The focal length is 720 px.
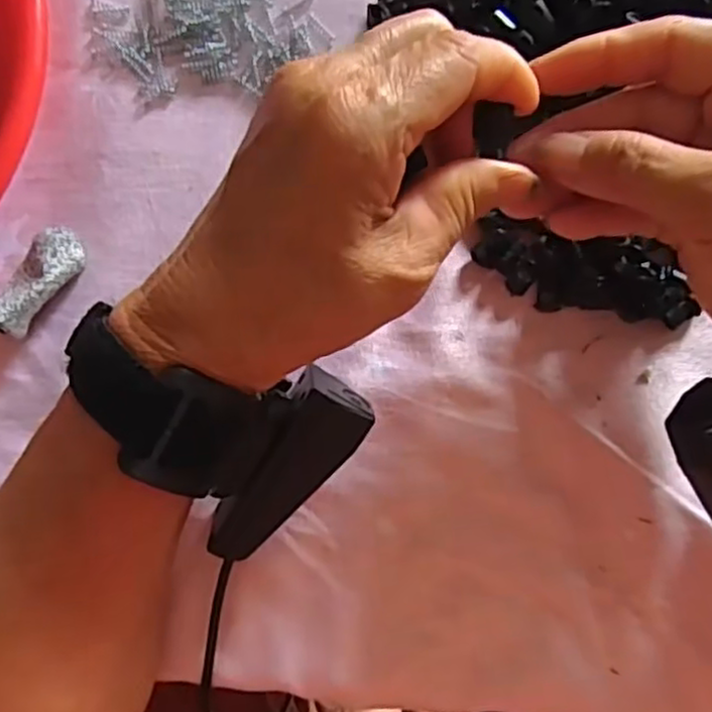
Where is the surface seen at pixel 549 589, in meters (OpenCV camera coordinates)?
(0.072, 0.087, 0.273)

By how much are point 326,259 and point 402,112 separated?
0.146 feet

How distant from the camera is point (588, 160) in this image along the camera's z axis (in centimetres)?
22.5

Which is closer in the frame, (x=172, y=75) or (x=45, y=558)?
(x=45, y=558)

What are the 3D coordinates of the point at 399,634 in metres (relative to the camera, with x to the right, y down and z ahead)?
(0.016, 0.104, 0.273)

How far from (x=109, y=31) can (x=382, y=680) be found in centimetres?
28.6

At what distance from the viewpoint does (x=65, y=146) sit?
30.0 cm

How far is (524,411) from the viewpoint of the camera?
28.2 cm

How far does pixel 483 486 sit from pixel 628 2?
196 millimetres

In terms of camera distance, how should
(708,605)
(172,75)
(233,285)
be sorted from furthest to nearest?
(172,75)
(708,605)
(233,285)

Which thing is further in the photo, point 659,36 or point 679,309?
point 679,309

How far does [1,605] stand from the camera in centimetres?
22.0

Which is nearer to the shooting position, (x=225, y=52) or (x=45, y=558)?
(x=45, y=558)

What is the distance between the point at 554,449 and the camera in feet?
0.916

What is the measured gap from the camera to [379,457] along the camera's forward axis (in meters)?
0.283

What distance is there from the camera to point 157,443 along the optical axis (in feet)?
0.679

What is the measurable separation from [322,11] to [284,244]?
0.521 feet

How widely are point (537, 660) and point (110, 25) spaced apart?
30.9 centimetres

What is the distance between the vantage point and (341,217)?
0.196 meters

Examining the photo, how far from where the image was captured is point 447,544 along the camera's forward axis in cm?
27.7

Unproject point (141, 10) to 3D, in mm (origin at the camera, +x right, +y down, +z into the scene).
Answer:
(-92, -149, 307)

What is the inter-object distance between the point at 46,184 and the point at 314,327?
0.159m

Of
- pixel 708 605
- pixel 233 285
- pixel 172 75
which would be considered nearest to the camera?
pixel 233 285
